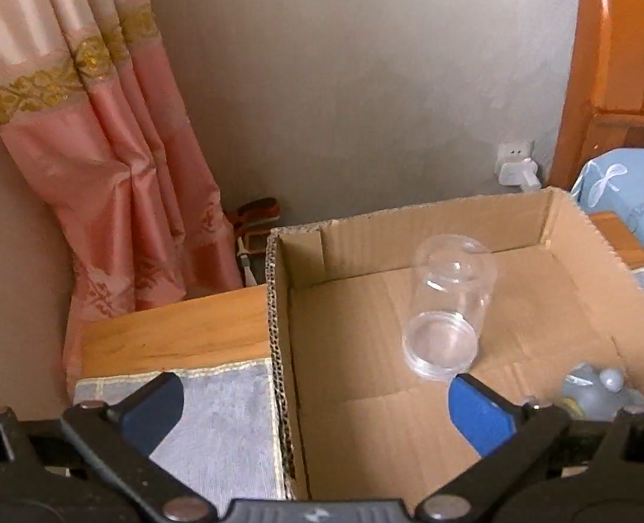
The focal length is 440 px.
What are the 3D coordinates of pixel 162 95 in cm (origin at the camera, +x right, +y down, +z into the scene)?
(-21.7, -22.7, 54.8)

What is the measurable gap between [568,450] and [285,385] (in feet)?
0.585

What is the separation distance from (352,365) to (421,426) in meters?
0.068

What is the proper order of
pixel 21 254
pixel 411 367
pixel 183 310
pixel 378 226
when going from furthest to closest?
pixel 21 254
pixel 183 310
pixel 378 226
pixel 411 367

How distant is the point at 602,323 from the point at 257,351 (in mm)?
270

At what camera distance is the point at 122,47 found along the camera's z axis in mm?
450

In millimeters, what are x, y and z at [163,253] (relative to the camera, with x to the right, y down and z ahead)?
(-215, -11, 579)

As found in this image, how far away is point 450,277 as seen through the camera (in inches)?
9.41

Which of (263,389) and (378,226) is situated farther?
(378,226)

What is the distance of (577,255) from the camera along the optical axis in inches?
12.65

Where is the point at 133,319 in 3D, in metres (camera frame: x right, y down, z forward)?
(-0.167, 0.051, 0.368)

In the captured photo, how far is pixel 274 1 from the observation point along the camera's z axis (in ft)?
2.132

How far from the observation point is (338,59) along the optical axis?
0.732m

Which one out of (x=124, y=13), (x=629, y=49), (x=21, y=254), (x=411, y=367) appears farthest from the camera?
(x=629, y=49)

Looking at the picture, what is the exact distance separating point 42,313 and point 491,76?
870 mm

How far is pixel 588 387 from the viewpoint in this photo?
0.763ft

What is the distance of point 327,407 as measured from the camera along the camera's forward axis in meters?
0.280

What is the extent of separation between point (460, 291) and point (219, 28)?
0.650 m

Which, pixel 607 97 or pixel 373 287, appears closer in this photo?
pixel 373 287

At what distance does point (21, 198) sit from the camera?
1.617 ft

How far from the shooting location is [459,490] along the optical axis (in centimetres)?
6.2

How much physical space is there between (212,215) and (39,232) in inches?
10.86

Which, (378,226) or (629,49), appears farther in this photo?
(629,49)
